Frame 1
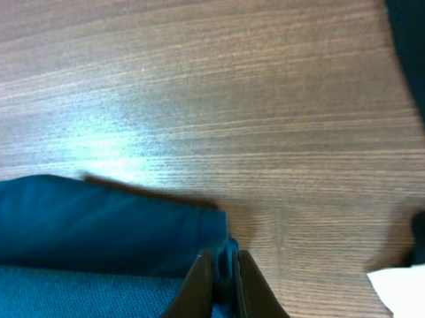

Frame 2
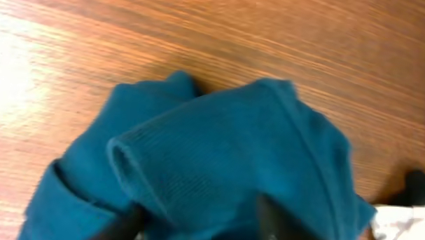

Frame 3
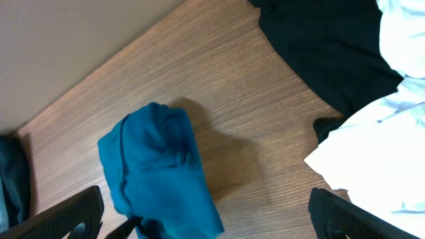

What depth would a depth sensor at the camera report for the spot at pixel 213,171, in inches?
Around 14 inches
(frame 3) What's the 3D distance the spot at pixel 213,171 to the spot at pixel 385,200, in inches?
Around 9 inches
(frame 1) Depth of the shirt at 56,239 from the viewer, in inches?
Around 10 inches
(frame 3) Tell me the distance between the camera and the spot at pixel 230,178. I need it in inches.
Around 13 inches
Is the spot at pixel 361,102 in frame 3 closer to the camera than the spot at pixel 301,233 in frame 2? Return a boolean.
False
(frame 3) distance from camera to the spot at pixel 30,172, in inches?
Around 22 inches
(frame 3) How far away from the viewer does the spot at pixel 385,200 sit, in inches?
Around 9 inches
